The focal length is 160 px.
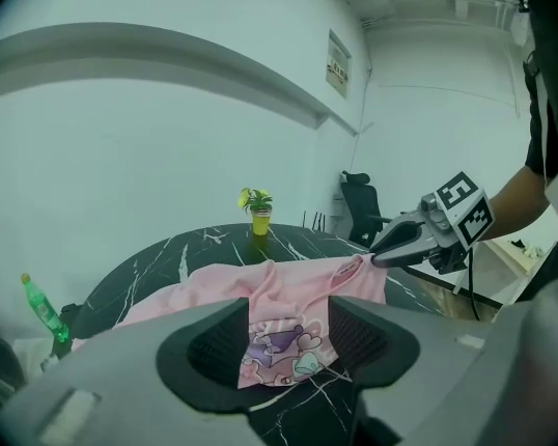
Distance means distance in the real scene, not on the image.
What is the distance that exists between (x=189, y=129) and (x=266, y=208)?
548 millimetres

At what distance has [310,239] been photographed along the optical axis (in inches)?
22.27

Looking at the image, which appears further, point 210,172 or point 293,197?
point 293,197

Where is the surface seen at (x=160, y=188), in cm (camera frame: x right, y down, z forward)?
(-53.7, -15.5, 60.8)

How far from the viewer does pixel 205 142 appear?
0.688 metres

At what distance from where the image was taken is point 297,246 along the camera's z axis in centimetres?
50.5

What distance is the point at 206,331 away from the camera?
5.2 cm

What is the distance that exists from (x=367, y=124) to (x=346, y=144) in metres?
0.410

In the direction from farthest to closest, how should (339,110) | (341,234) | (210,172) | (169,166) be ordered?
(341,234), (339,110), (210,172), (169,166)

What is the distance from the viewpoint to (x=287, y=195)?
125.2 centimetres

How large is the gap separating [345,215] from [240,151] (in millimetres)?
1403

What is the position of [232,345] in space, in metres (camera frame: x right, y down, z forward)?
(-0.025, 0.064, 0.069)

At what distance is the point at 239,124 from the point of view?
0.774m

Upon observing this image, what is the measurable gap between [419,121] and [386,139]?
42.6 cm

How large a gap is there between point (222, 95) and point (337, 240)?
887mm

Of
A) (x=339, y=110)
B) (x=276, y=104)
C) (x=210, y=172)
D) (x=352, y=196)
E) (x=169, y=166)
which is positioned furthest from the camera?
(x=352, y=196)

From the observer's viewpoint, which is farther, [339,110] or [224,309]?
[339,110]

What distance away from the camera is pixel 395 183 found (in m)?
1.413

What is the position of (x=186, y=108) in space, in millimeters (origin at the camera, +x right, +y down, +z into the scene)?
(-428, -520, 562)

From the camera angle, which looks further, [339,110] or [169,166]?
[339,110]

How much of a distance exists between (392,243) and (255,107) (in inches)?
38.39

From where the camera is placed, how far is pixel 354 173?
167.6 cm

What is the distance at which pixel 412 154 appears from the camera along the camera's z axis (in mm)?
1243
